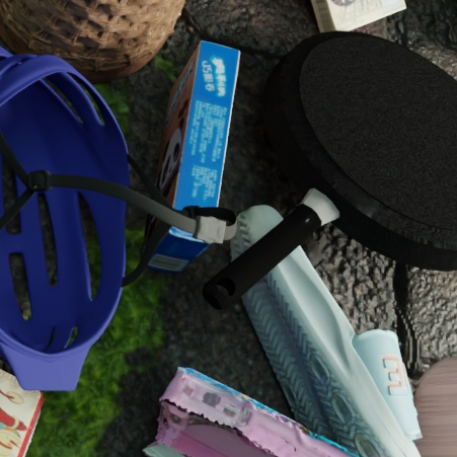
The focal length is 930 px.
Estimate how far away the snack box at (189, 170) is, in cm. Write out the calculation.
Edges: (209, 41), (176, 272)
True size ≈ 17.0 cm
Apparent size = √((209 − 176)² + (272 − 41)²) = 233 px
Distance from the camera = focal length × true size ÷ apparent size = 930 × 17.0 ÷ 233 = 67.9 cm
